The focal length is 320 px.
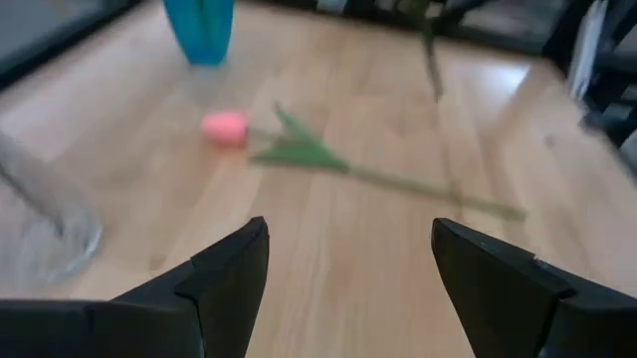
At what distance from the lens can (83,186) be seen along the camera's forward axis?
10.87 inches

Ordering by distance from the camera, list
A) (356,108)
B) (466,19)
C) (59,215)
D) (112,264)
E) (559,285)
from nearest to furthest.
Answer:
1. (559,285)
2. (59,215)
3. (112,264)
4. (356,108)
5. (466,19)

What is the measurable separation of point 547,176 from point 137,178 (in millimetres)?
432

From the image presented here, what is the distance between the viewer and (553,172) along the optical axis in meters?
0.372

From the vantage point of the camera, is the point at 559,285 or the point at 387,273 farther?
the point at 387,273

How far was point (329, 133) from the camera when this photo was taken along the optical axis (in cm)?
36.7

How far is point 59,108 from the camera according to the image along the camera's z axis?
33.9 centimetres

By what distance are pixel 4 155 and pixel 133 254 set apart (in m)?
0.100

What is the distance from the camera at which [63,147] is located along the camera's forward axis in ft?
0.993

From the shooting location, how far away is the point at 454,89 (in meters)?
0.477

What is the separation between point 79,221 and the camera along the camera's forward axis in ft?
0.727

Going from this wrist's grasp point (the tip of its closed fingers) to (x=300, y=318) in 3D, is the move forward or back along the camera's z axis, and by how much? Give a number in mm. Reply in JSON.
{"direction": "forward", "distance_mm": 115}

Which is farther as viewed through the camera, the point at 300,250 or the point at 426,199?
the point at 426,199

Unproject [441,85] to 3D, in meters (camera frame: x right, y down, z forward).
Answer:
(0.179, -0.145, 0.479)

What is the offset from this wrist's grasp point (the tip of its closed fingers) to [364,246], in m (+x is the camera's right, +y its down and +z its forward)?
(0.027, 0.035, 0.162)

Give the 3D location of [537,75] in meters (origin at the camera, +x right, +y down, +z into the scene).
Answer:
(0.371, -0.184, 0.546)

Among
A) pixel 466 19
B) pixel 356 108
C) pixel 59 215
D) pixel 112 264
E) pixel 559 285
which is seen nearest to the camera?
pixel 559 285

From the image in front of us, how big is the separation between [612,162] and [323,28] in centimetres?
46.5

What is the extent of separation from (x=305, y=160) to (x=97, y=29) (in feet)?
1.264

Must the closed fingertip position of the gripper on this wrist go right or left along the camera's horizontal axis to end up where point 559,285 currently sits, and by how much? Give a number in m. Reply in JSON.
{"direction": "right", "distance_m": 0.036}

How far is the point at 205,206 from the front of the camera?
27.9 centimetres

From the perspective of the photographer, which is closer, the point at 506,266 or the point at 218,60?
the point at 506,266

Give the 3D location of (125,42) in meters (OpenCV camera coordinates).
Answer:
(-0.274, -0.197, 0.448)

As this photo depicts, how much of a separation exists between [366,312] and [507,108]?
1.246 feet

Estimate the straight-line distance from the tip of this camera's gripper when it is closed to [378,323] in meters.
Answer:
0.148

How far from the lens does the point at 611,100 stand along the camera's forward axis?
606 millimetres

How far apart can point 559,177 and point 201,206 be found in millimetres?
389
